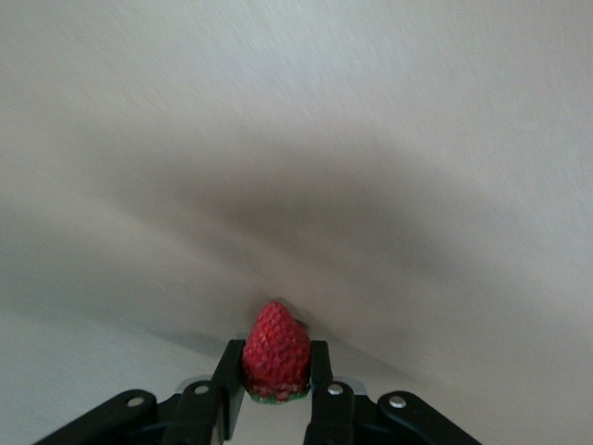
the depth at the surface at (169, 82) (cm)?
12.8 centimetres
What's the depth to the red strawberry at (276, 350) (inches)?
5.5 inches
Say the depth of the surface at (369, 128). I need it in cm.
13.1 centimetres
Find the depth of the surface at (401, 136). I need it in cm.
13.1 centimetres
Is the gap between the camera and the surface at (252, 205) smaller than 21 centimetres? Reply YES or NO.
YES
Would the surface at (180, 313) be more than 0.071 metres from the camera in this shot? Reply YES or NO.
YES
